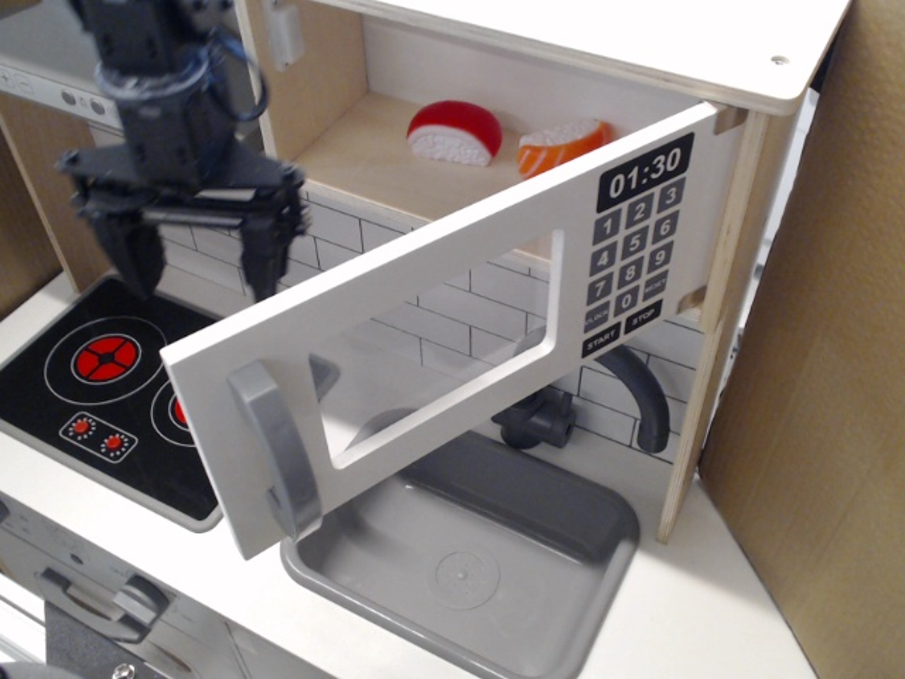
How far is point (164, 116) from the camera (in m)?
0.323
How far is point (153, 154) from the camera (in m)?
0.337
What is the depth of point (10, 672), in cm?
25.4
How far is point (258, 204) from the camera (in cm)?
35.5
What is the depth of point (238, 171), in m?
0.352
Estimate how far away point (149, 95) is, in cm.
30.8
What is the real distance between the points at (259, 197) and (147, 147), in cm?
4.7
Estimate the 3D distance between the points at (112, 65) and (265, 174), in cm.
6.9
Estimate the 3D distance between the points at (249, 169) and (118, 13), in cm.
7.8
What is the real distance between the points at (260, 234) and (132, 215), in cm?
6.1
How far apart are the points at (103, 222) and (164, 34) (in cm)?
9.6
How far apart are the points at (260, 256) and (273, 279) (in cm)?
1.5
